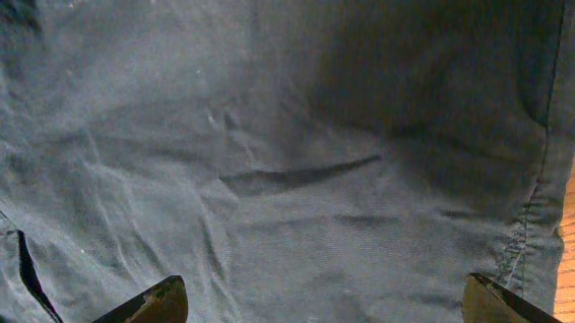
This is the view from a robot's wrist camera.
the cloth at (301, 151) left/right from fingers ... 0.4 in left.
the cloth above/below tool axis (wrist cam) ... 0.8 in up.
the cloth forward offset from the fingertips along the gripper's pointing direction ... 2.8 in.
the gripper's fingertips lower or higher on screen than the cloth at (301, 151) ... Lower.
